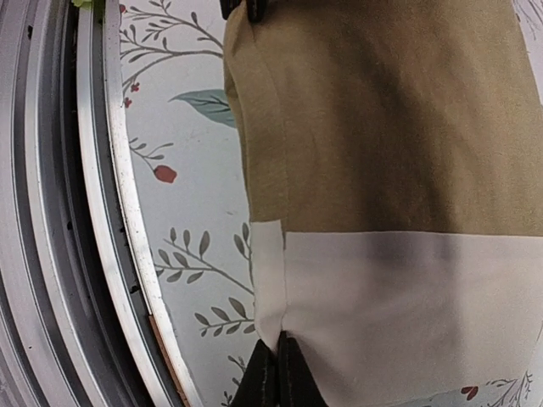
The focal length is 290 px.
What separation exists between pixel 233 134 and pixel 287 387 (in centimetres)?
8.2

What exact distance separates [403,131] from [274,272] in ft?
0.230

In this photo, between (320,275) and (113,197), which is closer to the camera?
(320,275)

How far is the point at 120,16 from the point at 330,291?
14.6 cm

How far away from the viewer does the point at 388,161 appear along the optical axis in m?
0.099

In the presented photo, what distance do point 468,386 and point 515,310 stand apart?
0.137 ft

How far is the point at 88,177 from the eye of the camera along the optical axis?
0.372 ft

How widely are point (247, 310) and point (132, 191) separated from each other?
0.195 feet

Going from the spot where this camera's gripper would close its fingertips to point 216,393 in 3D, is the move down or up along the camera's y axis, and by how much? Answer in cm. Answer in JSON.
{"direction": "down", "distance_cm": 2.1}

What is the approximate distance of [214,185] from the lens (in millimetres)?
98

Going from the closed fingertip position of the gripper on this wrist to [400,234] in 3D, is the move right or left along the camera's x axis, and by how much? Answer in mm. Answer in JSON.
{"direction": "right", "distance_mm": 45}

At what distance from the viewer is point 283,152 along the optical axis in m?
0.097

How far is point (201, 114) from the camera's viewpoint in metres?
0.100

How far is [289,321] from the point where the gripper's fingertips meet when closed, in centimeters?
1.2

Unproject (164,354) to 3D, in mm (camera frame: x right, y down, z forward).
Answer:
(-51, 71, 116)

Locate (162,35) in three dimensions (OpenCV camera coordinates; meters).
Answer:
(-0.046, -0.070, 0.102)

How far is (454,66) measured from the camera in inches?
3.95

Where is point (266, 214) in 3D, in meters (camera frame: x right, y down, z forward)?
(-0.002, 0.004, 0.096)

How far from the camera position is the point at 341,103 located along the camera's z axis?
99 mm

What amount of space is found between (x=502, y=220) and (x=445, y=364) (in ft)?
0.219

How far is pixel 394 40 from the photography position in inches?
4.00

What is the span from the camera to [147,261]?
9.6 cm

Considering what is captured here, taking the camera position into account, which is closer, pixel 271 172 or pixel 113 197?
pixel 271 172

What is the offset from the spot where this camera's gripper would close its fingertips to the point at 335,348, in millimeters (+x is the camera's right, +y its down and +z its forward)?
(21, 1, 1)
